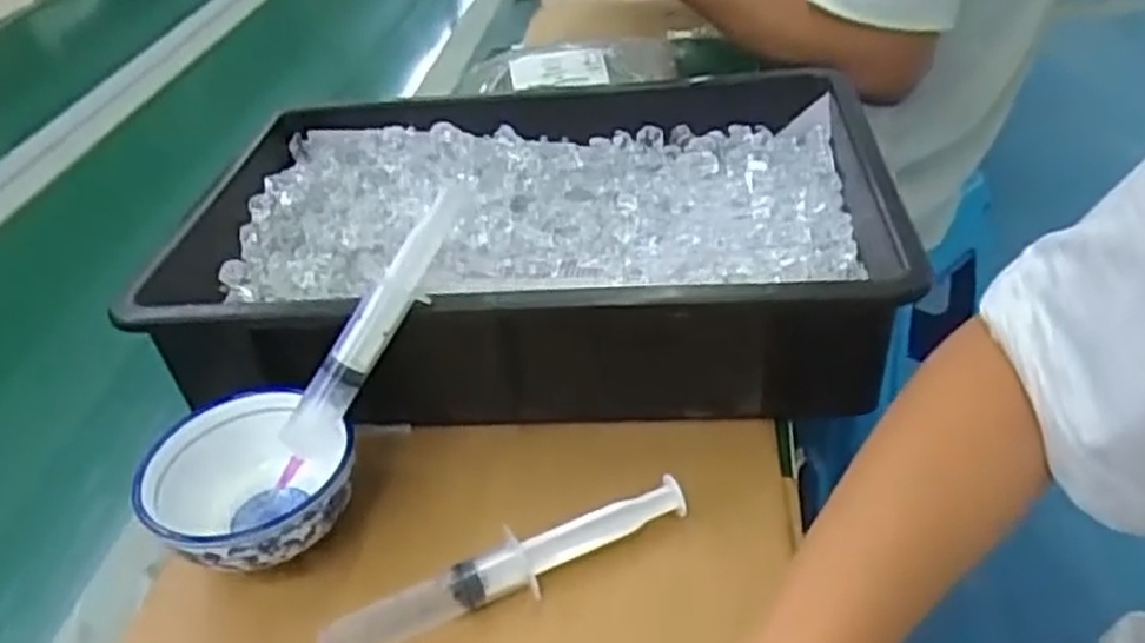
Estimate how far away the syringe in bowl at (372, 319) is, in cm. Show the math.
Edges: (449, 187), (284, 488)
Real size ≈ 16.3 cm
Size in the image = √((449 - 284)² + (488 - 187)²) = 343 px
Focal length ≈ 930 px
Depth = focal length × real size / size in the image = 930 × 16.3 / 343 = 44.2 cm
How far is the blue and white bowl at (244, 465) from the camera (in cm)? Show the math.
Edges: (131, 484), (352, 484)
Real size ≈ 10.6 cm
Size in the image = 352 - 131 = 221 px
Depth = focal length × real size / size in the image = 930 × 10.6 / 221 = 44.6 cm
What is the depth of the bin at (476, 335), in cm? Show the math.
Edges: (120, 299), (930, 284)
Real size ≈ 50.1 cm
Size in the image = √((930 - 120)² + (299 - 284)²) = 810 px
Depth = focal length × real size / size in the image = 930 × 50.1 / 810 = 57.5 cm
